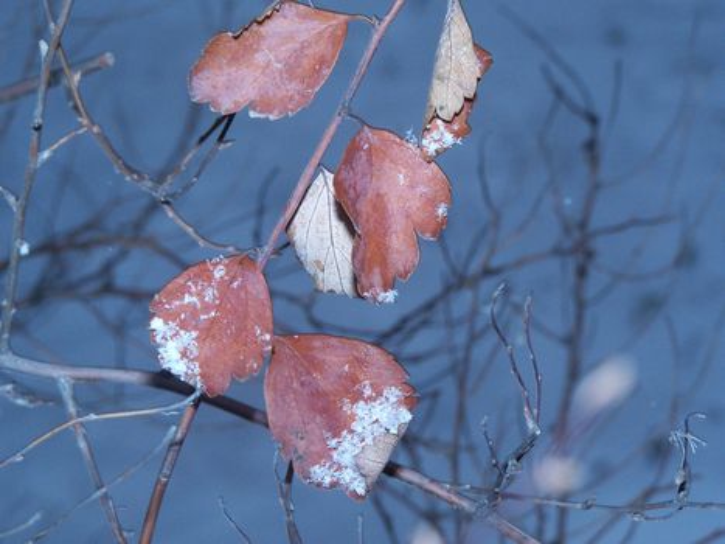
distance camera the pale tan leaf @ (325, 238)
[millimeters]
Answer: 234 millimeters
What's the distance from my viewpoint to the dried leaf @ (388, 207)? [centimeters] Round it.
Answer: 22 centimeters
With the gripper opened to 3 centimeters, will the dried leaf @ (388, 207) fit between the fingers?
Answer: yes
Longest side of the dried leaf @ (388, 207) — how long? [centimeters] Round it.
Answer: 2 centimeters
